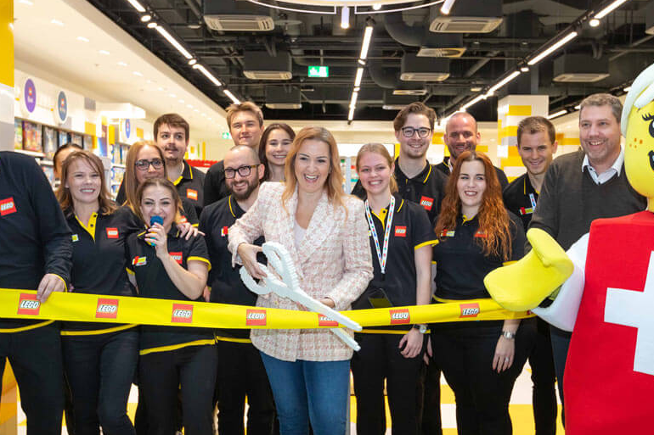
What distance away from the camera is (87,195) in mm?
3232

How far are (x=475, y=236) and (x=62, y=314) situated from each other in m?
1.78

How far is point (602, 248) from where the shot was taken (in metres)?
1.96

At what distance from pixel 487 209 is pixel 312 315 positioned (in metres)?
0.99

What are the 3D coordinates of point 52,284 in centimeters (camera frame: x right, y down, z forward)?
(-107, 26, 279)

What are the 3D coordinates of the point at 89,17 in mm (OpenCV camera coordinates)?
(-3073, -2595, 9340)

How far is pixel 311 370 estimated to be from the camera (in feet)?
9.32

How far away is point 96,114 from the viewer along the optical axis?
13769 mm

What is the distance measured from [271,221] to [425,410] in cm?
169

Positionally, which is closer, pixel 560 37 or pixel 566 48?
pixel 560 37

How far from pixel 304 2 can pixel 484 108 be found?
25.3 m

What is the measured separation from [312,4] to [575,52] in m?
15.0

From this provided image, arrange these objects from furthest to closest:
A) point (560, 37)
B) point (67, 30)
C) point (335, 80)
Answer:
point (335, 80) > point (560, 37) > point (67, 30)

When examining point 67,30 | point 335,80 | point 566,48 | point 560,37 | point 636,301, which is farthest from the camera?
point 335,80

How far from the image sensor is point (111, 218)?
127 inches

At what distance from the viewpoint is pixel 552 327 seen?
3135 mm

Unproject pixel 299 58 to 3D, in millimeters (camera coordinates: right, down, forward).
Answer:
(-746, -4344, 19495)

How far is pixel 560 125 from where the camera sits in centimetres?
2500

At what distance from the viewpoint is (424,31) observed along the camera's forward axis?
43.4 ft

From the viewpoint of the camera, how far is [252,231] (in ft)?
9.94

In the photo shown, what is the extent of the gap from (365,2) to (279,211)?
1035 mm

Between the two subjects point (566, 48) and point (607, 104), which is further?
point (566, 48)

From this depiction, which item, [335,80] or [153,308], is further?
[335,80]
